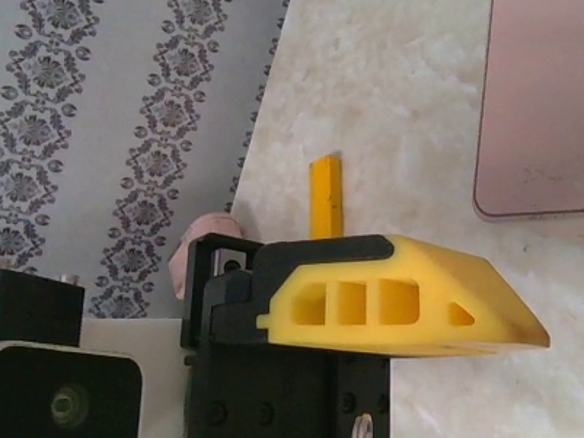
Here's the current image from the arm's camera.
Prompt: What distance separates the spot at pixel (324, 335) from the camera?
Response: approx. 5.2 inches

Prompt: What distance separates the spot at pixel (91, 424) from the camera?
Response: approx. 4.9 inches

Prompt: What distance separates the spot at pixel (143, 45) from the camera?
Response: approx. 25.8 inches

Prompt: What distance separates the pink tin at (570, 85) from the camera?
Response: approx. 10.7 inches

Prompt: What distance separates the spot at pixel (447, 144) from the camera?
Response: approx. 17.2 inches

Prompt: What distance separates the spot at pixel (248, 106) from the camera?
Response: approx. 29.1 inches

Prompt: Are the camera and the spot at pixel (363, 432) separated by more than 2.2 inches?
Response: yes

